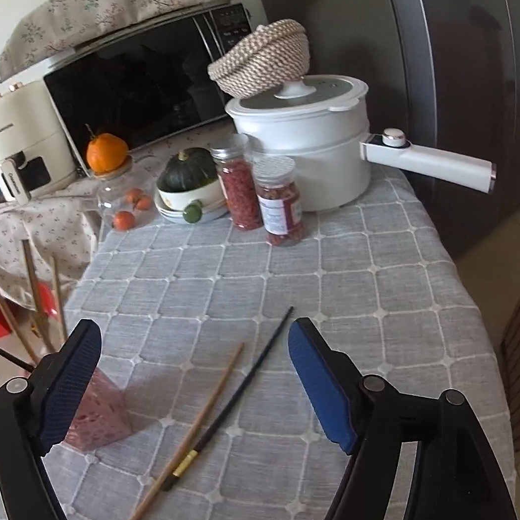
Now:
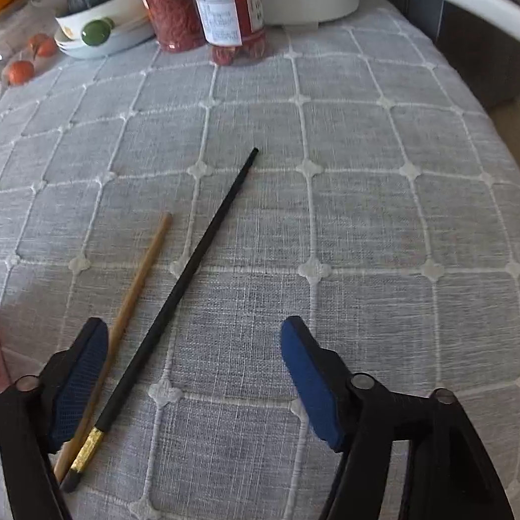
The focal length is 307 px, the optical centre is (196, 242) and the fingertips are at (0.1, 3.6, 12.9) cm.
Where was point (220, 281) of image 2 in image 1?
[268, 377]
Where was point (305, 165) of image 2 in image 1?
[318, 316]
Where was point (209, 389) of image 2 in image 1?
[259, 429]
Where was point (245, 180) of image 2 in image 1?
[284, 325]
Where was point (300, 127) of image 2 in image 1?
[318, 291]
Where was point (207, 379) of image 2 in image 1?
[259, 424]
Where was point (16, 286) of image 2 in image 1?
[140, 375]
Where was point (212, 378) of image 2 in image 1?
[261, 423]
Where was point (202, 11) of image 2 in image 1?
[263, 210]
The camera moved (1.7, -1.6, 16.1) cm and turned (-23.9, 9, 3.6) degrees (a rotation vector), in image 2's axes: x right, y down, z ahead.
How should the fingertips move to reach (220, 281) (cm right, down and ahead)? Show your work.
Match in image 1: (268, 377)
Lens distortion: too large to triangulate
Depth by eye ≈ 16.4 cm
Right of the camera = (x - centre x) * depth / focal length = (220 - 196) * 16.4 / 307 = 1.3 cm
Down from the camera = (y - centre y) * depth / focal length = (281 - 242) * 16.4 / 307 = 2.1 cm
Offset = (right, down, depth) - fingertips = (1.3, 2.1, 16.4) - (0.1, 3.6, 12.9) = (1.2, -1.5, 3.5) cm
Would the fingertips close on that exact spot? no
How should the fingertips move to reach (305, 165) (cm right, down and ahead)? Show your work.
Match in image 1: (318, 316)
Lens distortion: too large to triangulate
Depth by eye ≈ 18.3 cm
Right of the camera ≈ 6.9 cm
Down from the camera ≈ -4.9 cm
Offset = (right, down, depth) - fingertips = (6.9, -4.9, 18.3) - (0.1, 3.6, 12.9) = (6.8, -8.5, 5.4) cm
Would the fingertips close on that exact spot? no
